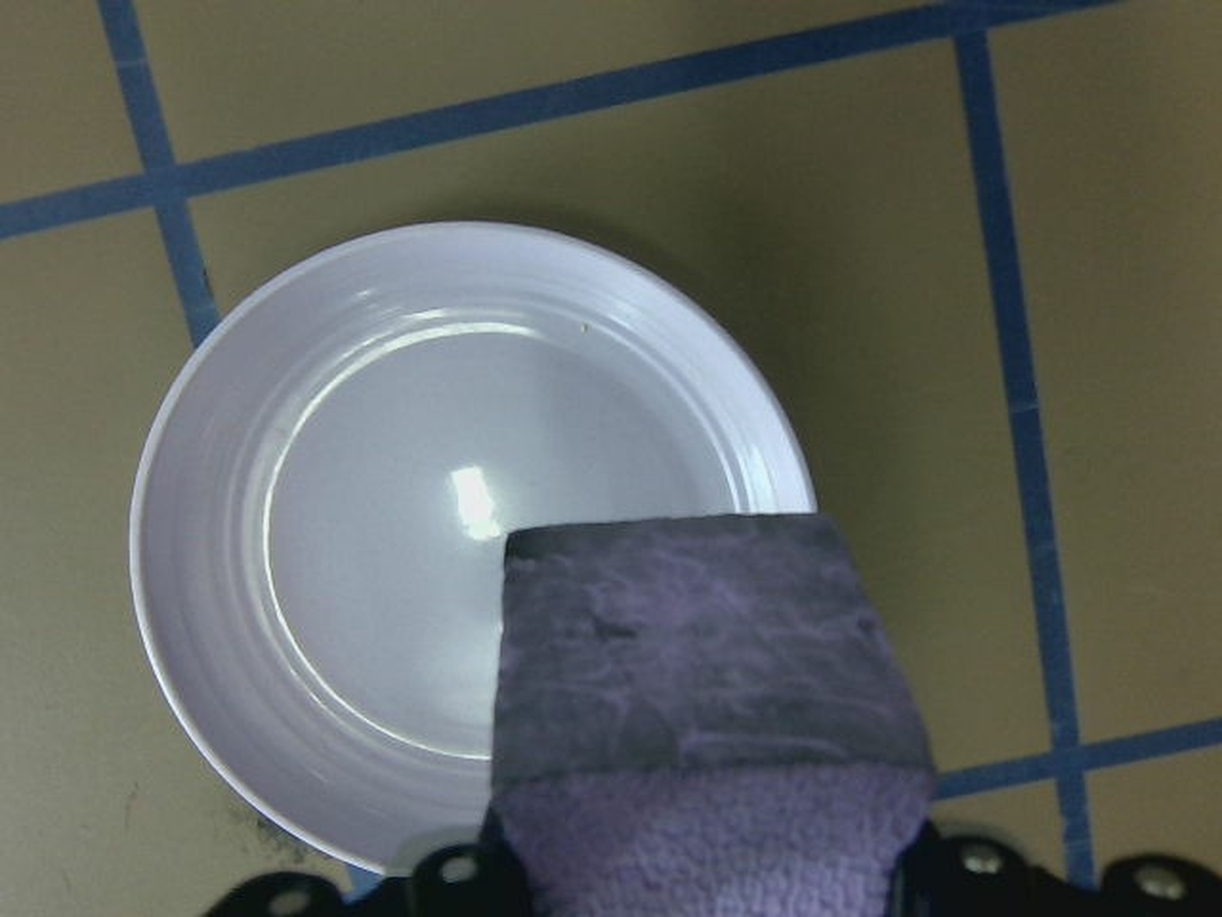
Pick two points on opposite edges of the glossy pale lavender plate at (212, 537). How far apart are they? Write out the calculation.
Real size ~ 18.9 cm
Opposite edges: (184, 729), (660, 279)
Size in the image = sqrt((660 - 184)**2 + (729 - 279)**2) = 655 px
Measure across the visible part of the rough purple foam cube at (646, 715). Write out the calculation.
Real size ~ 6.0 cm
Opposite edges: (495, 715), (919, 715)
Size in the image = 919 - 495 = 424 px
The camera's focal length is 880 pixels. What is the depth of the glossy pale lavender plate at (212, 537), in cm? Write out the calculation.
Distance = focal length * real size / size in the image = 880 * 18.9 / 655 = 25.4 cm
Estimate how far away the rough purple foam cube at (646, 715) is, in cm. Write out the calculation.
Distance = focal length * real size / size in the image = 880 * 6.0 / 424 = 12.5 cm
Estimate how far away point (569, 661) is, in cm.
13.3
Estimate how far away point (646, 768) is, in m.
0.119
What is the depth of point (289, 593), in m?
0.274
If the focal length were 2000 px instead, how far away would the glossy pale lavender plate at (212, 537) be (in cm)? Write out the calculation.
Distance = focal length * real size / size in the image = 2000 * 18.9 / 655 = 57.7 cm
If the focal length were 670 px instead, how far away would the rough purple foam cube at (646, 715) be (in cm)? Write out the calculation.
Distance = focal length * real size / size in the image = 670 * 6.0 / 424 = 9.5 cm
